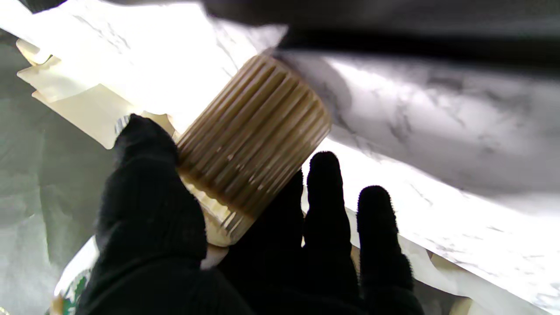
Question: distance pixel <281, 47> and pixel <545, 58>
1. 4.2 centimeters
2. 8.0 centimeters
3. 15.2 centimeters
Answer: 2

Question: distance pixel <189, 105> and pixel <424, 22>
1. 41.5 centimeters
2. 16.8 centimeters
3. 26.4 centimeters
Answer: 3

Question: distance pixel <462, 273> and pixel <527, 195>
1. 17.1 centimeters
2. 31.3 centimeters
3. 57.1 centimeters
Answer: 3

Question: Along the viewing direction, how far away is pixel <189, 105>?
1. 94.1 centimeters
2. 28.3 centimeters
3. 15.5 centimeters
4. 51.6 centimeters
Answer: 2

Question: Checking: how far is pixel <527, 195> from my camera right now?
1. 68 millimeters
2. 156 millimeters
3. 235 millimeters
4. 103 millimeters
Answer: 4

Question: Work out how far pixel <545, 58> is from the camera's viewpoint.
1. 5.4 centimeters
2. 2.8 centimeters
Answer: 1

